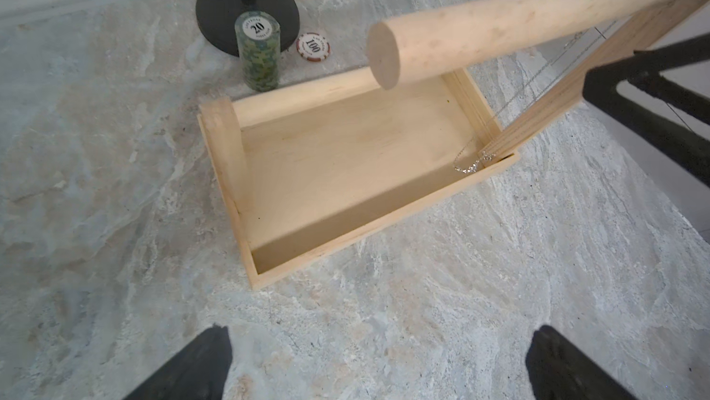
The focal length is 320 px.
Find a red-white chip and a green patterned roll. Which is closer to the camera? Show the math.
Red-white chip: at (314, 49), depth: about 37.5 cm
Green patterned roll: at (257, 29), depth: about 29.1 cm
Comparison: 29.1 < 37.5
Closer to the camera: green patterned roll
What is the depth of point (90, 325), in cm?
23.1
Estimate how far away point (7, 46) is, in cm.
28.7
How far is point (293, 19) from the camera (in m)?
0.38
